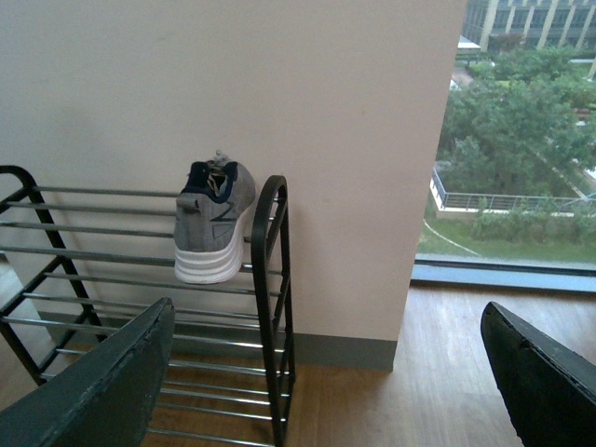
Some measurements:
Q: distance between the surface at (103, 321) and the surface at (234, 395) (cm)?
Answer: about 34.5 cm
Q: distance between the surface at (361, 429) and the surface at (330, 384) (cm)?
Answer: about 12.9 cm
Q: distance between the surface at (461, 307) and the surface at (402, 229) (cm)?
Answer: about 60.5 cm
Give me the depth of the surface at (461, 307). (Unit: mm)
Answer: about 1114 mm
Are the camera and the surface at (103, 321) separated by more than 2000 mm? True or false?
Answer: false
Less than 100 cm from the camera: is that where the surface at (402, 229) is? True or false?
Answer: true
